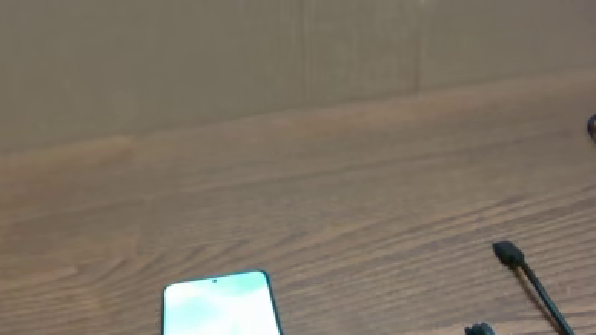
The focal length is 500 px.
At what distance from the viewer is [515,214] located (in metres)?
0.423

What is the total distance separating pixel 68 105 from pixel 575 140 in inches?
21.62

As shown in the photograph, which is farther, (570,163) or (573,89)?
(573,89)

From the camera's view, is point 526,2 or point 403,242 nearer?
point 403,242

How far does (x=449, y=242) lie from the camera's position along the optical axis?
0.393 metres

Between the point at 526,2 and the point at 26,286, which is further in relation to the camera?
the point at 526,2

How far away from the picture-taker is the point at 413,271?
366 millimetres

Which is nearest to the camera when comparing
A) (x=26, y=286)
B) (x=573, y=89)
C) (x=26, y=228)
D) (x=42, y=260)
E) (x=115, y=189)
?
(x=26, y=286)

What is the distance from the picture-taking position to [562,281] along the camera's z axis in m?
0.353

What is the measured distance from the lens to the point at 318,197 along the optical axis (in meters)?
0.455

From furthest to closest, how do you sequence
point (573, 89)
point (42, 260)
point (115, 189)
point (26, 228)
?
point (573, 89) → point (115, 189) → point (26, 228) → point (42, 260)

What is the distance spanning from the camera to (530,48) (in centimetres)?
68.3

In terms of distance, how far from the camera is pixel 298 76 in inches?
24.63

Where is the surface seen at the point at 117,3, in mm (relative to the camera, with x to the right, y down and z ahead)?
(-201, -183, 538)

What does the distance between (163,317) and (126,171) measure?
9.25 inches

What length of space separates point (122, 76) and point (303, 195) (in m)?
0.276

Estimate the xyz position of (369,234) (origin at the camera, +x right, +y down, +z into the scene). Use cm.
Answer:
(5.5, 5.3, 40.4)

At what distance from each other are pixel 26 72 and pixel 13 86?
0.97 inches

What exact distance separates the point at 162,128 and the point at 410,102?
309mm

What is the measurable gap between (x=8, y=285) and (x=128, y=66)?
29.9 cm

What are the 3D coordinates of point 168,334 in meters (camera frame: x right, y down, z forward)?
(-0.082, 0.105, 0.305)

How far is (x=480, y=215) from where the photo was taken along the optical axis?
1.387 feet

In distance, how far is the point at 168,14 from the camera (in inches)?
21.91
